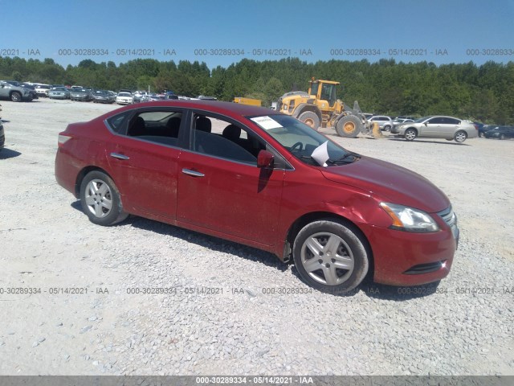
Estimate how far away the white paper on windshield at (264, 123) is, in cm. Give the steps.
Endpoints: (250, 118), (283, 127)
Physical span ≈ 38.5 cm
Span in the image = √((283 − 250)² + (127 − 118)²) = 34 px
Focal length ≈ 370 px
Distance from the camera = focal length × physical span ÷ span in the image = 370 × 38.5 ÷ 34 = 419.0 cm
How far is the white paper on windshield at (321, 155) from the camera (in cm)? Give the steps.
Endpoints: (326, 140), (326, 166)
Physical span ≈ 27.1 cm
Span in the image = 166 − 140 = 26 px
Distance from the camera = focal length × physical span ÷ span in the image = 370 × 27.1 ÷ 26 = 385.7 cm
